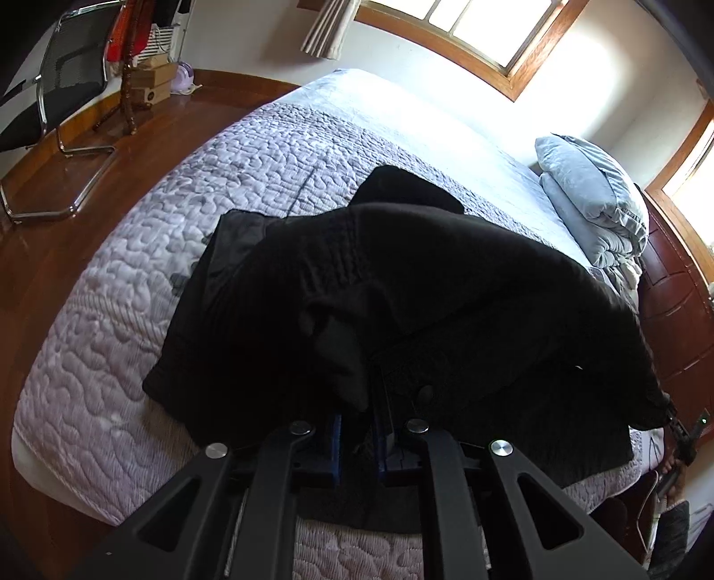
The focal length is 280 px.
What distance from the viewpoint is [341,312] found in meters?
0.10

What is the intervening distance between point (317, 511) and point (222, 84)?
8.374 ft

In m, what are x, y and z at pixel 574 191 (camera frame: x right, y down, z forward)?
(1.037, -0.525, 0.909)

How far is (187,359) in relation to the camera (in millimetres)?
141

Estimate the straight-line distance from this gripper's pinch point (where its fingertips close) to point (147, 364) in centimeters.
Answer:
14.6

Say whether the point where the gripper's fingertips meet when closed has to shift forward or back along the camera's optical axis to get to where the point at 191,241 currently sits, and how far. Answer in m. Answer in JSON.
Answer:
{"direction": "forward", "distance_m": 0.087}

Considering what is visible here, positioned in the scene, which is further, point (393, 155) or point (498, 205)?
point (498, 205)

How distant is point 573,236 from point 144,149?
213.8 cm

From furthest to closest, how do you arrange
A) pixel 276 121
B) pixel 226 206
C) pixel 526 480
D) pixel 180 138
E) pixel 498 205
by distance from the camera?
pixel 180 138, pixel 498 205, pixel 276 121, pixel 226 206, pixel 526 480

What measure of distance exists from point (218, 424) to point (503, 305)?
168mm

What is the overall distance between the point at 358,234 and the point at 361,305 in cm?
2.7

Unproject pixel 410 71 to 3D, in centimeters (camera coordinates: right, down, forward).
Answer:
(37.7, -157.4, 134.9)

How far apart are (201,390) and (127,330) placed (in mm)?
85

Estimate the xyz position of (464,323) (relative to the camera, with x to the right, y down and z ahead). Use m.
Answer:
(0.050, 0.010, 0.118)

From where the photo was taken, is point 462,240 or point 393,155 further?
point 393,155

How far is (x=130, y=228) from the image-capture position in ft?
0.65

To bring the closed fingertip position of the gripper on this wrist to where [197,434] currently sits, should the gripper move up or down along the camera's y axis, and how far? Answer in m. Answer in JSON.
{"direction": "down", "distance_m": 0.045}

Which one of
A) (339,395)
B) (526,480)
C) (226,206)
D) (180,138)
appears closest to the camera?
(526,480)

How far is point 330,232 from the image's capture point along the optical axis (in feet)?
0.33

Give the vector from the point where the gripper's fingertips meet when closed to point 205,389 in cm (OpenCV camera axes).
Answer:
(-8.7, 1.6, 0.7)

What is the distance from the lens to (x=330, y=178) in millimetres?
379

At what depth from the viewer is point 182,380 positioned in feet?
0.45

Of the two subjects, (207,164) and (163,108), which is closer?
(207,164)

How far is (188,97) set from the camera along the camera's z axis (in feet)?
4.35

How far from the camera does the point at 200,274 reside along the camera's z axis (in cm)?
17.1

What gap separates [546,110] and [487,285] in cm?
237.2

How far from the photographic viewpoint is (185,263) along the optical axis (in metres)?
0.20
